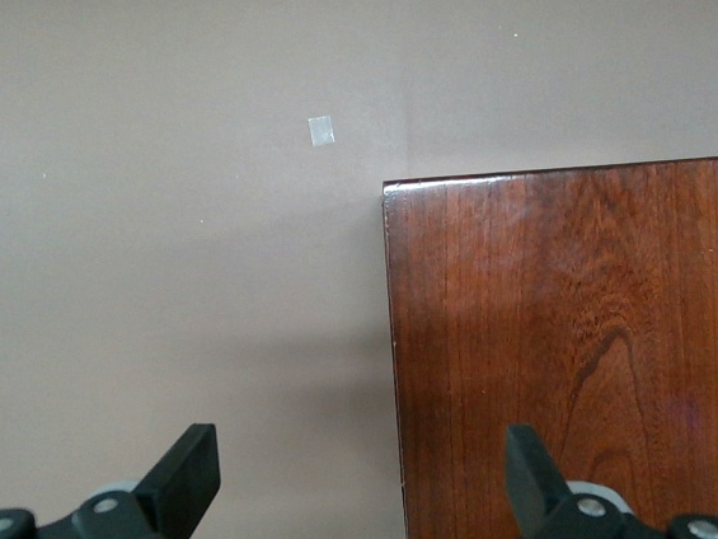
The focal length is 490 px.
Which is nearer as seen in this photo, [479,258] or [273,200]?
[479,258]

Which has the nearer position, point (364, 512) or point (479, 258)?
point (479, 258)

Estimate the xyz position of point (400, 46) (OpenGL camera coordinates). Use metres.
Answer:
(0.045, 0.236, -0.526)

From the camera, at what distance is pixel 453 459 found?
349 millimetres

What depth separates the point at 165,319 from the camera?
0.56m

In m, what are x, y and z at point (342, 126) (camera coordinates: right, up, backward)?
(-0.018, 0.154, -0.536)

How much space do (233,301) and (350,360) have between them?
0.15 m

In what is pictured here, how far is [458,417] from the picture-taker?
1.136ft

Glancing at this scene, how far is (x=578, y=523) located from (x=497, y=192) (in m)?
0.26

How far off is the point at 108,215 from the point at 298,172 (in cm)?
21.9

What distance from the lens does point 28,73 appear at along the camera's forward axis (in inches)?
21.25

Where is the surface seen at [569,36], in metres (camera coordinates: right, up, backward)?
(0.222, 0.246, -0.520)

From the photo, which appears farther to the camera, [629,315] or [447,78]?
[447,78]

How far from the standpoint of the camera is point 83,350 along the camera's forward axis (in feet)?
1.87

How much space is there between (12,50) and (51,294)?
0.27 m

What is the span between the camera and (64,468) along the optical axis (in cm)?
58.4

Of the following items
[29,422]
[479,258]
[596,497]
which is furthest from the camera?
[29,422]

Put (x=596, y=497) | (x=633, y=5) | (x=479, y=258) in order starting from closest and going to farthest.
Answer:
(x=596, y=497), (x=479, y=258), (x=633, y=5)

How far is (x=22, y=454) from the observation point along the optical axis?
1.916 ft

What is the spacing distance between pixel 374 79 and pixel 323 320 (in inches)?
10.57

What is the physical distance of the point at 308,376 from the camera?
0.56m

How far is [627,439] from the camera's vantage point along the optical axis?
0.35 m

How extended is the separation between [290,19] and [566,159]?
0.33 meters
